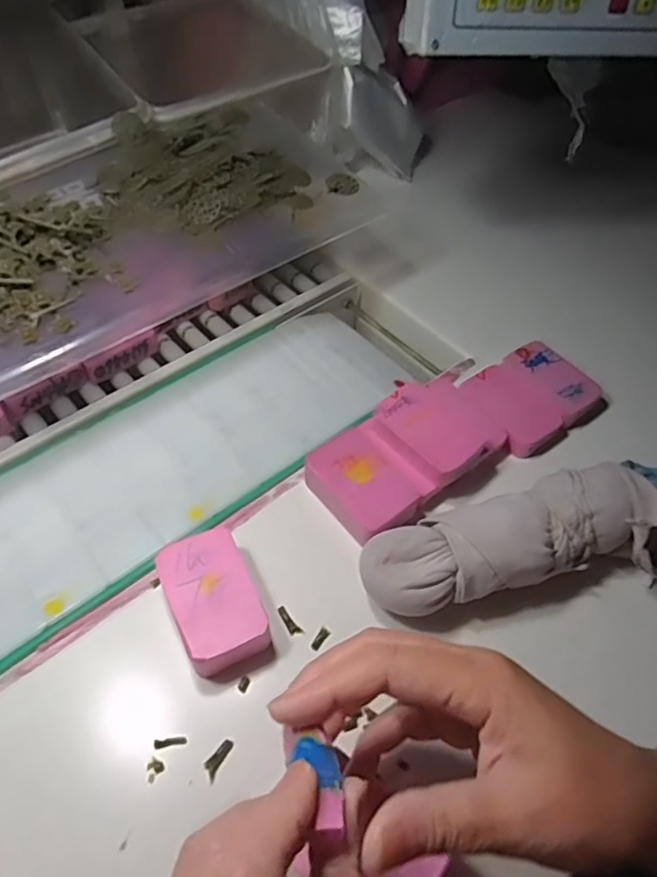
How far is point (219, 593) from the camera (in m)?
0.322
